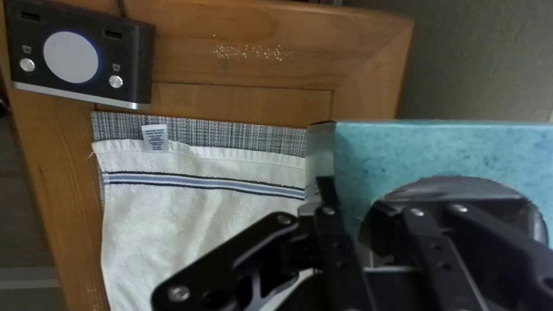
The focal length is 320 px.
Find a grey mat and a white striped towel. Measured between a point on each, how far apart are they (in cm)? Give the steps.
Grey mat: at (225, 134), depth ≈ 35.9 cm
White striped towel: at (190, 216), depth ≈ 39.2 cm
Offset across the image ≈ 11.1 cm
Depth offset = 39.2 − 35.9 = 3.3 cm
Total distance = √(offset across the image² + depth offset²) = √(11.1² + 3.3²) = 11.6 cm
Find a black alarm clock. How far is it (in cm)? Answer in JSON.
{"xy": [77, 55], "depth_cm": 24.6}
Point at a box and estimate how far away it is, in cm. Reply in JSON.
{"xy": [449, 150], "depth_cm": 14.0}
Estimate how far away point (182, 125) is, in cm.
34.9
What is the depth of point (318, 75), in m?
0.347
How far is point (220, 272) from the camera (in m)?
0.091
